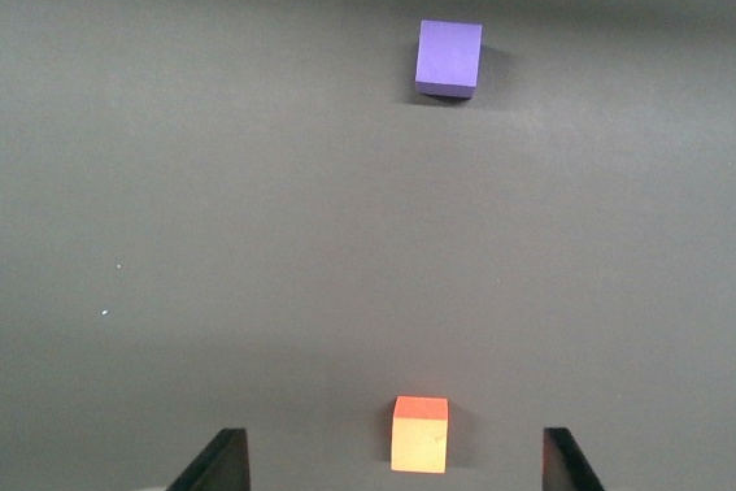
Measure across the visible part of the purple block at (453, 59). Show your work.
Physical size: about 5.9 cm
Endpoints: (419, 56), (478, 62)
Size in pixels = sqrt((478 - 419)^2 + (62 - 56)^2) = 59 px
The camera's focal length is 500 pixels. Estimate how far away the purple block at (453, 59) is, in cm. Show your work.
Depth = focal length * physical size / size in pixels = 500 * 5.9 / 59 = 50.0 cm
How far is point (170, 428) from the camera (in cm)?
62.6
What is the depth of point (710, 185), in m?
0.56
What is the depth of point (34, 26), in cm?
56.7
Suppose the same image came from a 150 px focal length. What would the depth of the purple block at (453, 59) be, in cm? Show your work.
Depth = focal length * physical size / size in pixels = 150 * 5.9 / 59 = 15.0 cm
